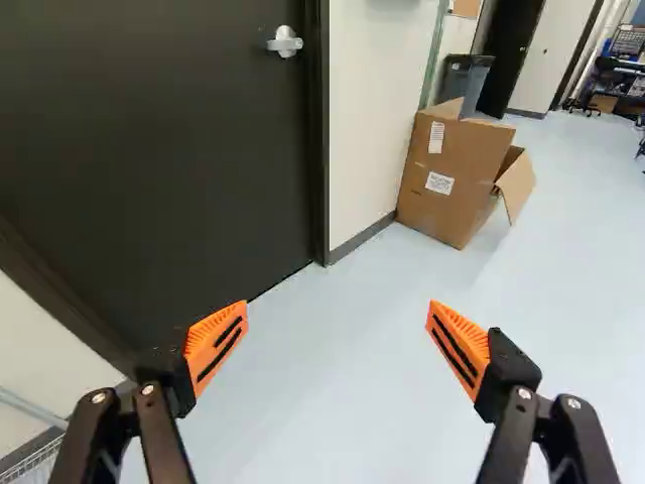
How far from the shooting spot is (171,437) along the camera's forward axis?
86 mm

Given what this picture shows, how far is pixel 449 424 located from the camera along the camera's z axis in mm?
815

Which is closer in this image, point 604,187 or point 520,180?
point 520,180

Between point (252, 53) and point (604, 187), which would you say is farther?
point (604, 187)

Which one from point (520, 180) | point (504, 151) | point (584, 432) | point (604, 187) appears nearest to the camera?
point (584, 432)

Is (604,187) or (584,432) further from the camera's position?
(604,187)

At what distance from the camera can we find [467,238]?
4.798 feet

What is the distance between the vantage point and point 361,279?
1326mm

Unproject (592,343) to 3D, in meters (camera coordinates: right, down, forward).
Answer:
(1.138, 0.398, 1.026)

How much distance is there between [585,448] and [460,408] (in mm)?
978

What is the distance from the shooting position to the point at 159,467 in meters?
0.077

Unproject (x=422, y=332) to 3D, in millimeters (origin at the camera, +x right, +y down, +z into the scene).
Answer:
(406, 358, 1080)

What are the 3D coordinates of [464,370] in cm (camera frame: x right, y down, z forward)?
(7.3, 6.5, 13.3)

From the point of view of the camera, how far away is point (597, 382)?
903mm

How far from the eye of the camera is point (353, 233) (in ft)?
4.811

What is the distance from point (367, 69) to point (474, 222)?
0.973 meters

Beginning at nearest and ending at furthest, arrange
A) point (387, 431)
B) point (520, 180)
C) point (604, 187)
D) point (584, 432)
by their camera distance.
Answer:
point (584, 432) < point (387, 431) < point (520, 180) < point (604, 187)

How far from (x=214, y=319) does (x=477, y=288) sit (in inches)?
55.47

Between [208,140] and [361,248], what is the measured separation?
3.321 feet

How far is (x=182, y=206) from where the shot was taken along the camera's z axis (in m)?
0.805

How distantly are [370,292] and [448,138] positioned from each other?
0.907 meters

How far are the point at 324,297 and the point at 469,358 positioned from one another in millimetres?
1118

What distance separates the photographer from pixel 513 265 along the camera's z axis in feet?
4.592
